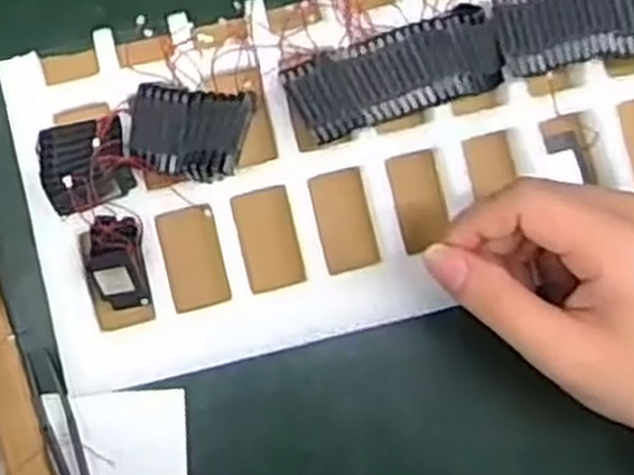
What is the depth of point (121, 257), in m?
0.382
